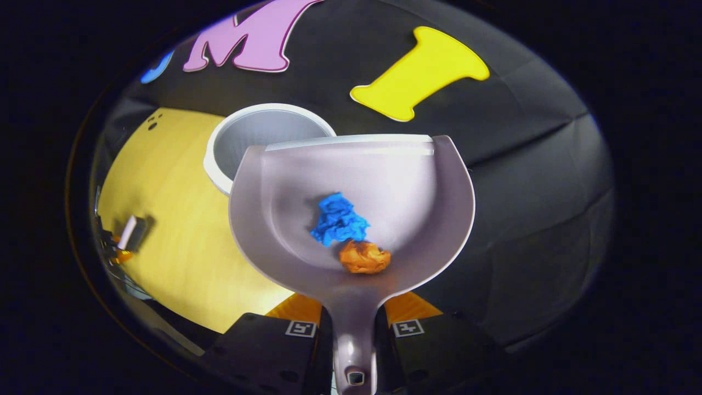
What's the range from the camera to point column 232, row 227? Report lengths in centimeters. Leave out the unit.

11.5

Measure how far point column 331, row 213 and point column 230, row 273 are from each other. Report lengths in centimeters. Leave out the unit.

39.0

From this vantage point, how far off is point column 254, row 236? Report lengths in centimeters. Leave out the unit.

13.3

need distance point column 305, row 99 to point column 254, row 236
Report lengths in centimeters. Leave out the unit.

37.5

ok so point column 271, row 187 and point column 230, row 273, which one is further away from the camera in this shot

point column 230, row 273

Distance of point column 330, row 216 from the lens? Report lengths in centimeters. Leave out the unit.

15.1

